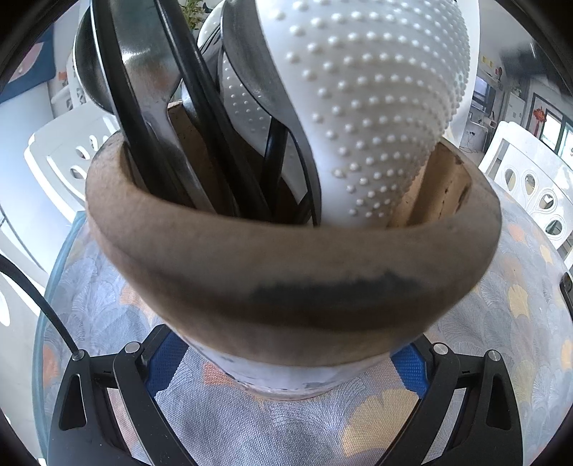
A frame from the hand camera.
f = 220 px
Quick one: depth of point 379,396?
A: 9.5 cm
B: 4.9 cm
A
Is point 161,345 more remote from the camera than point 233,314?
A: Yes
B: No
A
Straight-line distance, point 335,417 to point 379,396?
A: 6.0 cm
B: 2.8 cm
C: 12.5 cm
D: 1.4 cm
B
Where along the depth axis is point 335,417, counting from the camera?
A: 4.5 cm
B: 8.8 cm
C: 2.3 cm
B
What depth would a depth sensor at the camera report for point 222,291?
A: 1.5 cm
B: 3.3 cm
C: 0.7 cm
B
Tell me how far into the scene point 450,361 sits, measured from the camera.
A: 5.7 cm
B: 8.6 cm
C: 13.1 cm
A
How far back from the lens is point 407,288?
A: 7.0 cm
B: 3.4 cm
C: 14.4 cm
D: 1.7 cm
B
